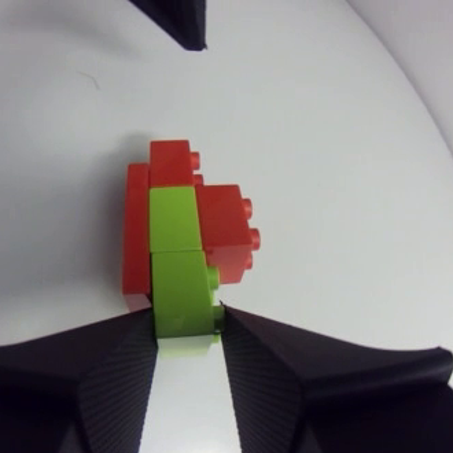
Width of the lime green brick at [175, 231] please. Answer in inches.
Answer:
Approx. 0.8 in
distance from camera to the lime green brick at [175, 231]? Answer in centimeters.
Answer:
Approx. 12.4 cm
